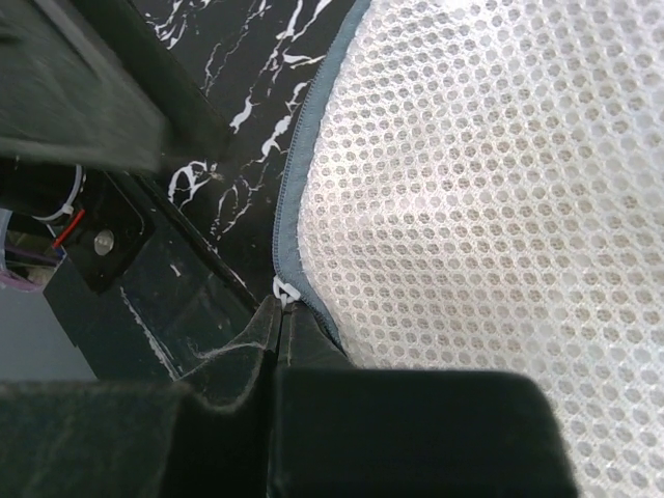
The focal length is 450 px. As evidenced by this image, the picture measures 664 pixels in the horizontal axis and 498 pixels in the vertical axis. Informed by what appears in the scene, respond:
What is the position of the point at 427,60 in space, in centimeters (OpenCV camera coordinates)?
(2.9, -5.7, 13.9)

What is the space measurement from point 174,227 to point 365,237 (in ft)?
0.70

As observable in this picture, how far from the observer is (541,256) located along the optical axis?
124 mm

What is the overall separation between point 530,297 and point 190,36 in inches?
12.54

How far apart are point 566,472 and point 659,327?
104 mm

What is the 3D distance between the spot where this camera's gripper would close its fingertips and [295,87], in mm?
186

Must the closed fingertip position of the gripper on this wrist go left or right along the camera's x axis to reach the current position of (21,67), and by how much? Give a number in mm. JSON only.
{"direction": "left", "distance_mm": 46}

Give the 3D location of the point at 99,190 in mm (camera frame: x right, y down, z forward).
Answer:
(-182, -46, 341)

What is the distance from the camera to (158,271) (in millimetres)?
310

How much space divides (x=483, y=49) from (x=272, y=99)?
18.9 cm

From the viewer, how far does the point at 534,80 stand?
0.12m

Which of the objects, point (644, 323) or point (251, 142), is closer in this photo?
point (644, 323)

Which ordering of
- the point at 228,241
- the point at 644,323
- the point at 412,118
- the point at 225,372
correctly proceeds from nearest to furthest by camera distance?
the point at 225,372 < the point at 644,323 < the point at 412,118 < the point at 228,241

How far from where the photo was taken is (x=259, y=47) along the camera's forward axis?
12.08 inches

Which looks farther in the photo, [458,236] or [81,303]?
[81,303]

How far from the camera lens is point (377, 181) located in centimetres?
13.6

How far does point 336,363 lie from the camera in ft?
0.29

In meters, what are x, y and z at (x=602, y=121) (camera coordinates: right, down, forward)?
(0.068, -0.032, 0.117)

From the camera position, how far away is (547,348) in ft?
0.40

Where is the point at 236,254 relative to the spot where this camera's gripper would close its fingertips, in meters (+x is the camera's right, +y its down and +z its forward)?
(-0.045, -0.016, 0.135)

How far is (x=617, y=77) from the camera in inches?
4.51

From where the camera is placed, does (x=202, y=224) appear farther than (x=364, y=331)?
Yes

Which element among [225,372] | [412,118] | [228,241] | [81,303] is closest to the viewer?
[225,372]

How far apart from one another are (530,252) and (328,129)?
72 mm

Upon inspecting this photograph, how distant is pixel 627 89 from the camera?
0.375 feet

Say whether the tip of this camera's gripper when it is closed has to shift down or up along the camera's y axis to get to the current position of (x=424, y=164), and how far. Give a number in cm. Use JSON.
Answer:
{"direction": "up", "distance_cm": 4.4}

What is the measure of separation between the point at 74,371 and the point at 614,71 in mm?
363
